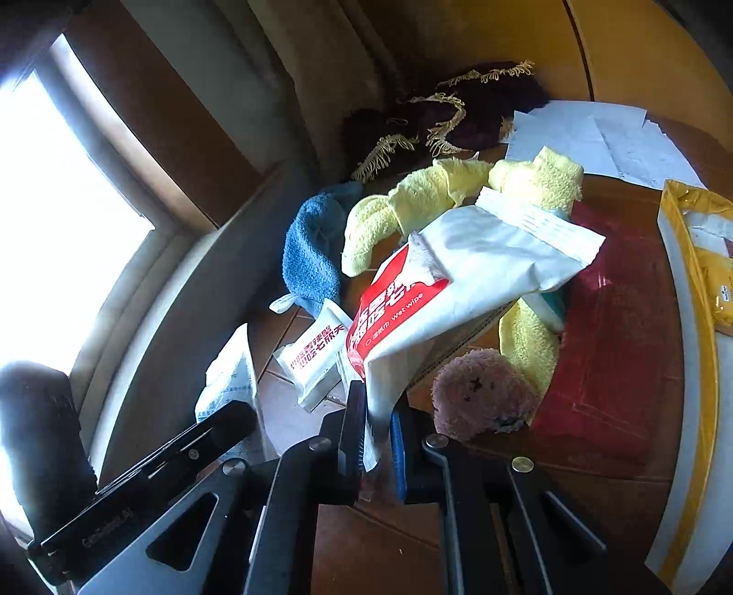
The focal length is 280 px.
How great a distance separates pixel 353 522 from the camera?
0.474 ft

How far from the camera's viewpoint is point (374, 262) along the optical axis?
0.26 m

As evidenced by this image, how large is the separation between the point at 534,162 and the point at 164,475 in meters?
0.29

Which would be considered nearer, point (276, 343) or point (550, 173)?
point (550, 173)

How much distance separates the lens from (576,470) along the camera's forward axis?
4.18 inches

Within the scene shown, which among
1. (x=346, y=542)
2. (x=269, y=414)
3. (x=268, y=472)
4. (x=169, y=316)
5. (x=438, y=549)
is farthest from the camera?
(x=169, y=316)

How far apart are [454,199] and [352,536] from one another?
256 millimetres

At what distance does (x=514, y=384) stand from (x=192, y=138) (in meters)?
0.41

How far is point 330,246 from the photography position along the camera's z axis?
1.001ft

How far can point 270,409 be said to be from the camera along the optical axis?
0.751 ft

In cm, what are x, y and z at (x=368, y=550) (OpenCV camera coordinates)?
(-0.3, 14.6, 13.0)

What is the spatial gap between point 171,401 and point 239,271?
7.34 inches

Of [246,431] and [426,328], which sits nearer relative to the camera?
[426,328]

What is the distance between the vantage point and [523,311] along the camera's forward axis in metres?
0.15

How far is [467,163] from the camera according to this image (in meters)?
0.21

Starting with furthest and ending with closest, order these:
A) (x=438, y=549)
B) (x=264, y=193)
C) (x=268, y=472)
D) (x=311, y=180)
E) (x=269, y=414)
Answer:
(x=311, y=180), (x=264, y=193), (x=269, y=414), (x=438, y=549), (x=268, y=472)

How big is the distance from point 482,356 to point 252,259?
317 millimetres

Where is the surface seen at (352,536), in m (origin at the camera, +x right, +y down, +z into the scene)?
(-0.013, 0.141, 0.138)

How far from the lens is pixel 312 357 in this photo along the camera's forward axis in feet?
0.74

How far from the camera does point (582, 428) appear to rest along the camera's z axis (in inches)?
3.83

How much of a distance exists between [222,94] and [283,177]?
0.557 feet

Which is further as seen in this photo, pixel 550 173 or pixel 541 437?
pixel 550 173

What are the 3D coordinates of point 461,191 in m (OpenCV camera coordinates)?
(0.071, -0.101, 0.207)
